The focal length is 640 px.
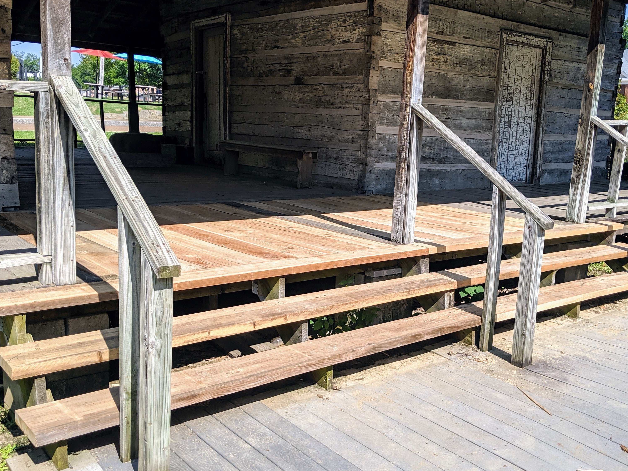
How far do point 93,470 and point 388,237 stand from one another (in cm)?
273

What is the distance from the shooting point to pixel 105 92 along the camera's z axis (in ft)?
153

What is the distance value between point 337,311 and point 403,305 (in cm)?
93

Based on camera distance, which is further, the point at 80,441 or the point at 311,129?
the point at 311,129

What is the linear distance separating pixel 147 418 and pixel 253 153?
6.39 m

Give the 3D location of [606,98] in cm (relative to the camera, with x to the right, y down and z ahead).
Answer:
(456, -214, 979)

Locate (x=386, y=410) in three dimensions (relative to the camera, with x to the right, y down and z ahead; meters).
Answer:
(0.37, 0.89, 3.26)

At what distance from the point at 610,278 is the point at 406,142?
233 centimetres

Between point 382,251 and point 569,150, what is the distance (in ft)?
21.2

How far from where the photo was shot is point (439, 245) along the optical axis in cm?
457

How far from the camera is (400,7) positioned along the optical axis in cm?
680

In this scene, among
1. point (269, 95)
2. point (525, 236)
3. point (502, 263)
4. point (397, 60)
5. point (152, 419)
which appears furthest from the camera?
point (269, 95)

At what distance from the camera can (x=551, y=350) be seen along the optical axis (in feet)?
13.8

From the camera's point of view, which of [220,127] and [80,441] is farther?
[220,127]

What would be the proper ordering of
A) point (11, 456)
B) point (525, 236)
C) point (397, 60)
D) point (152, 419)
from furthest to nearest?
point (397, 60), point (525, 236), point (11, 456), point (152, 419)

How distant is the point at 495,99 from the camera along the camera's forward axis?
821 centimetres

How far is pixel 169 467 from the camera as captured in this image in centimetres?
264

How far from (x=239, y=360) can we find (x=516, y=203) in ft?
6.05

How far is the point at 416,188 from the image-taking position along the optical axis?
4.56m

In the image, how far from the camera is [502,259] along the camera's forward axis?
18.8ft

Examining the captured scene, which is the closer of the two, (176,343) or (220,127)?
(176,343)

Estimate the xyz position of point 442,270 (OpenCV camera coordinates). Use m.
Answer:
(1.18, 0.32, 5.82)

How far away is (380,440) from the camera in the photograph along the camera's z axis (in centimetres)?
295
